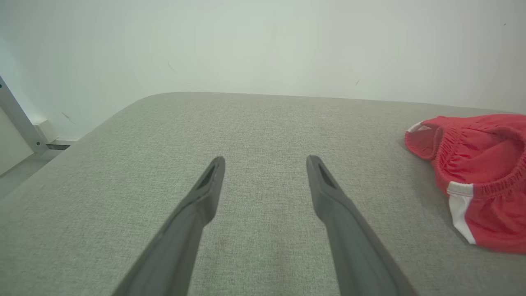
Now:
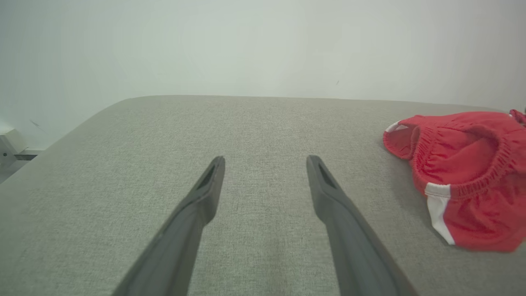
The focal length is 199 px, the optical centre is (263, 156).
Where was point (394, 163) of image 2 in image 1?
[416, 163]
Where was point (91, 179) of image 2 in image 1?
[126, 165]
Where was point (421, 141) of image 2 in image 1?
[445, 141]
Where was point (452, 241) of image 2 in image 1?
[473, 241]
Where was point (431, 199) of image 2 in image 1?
[453, 198]
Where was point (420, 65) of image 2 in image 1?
[444, 68]
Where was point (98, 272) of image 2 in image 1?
[134, 248]
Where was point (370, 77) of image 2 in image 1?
[391, 79]
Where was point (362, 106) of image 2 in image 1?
[383, 106]
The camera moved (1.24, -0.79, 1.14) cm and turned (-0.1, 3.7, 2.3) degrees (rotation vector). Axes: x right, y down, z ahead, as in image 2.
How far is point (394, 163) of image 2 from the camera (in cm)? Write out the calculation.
Same point in image 1: (416, 163)
Lens distortion: small
Without the rotation = (416, 163) rotated by (0.1, -3.7, -2.3) degrees = (397, 157)
Parallax in y = 157 - 163 = -6 px, too small to triangulate
Depth by eye ≈ 25.9 cm
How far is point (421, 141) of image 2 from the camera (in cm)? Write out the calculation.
Same point in image 1: (445, 141)
Lens distortion: too large to triangulate
Depth by eye ≈ 21.1 cm
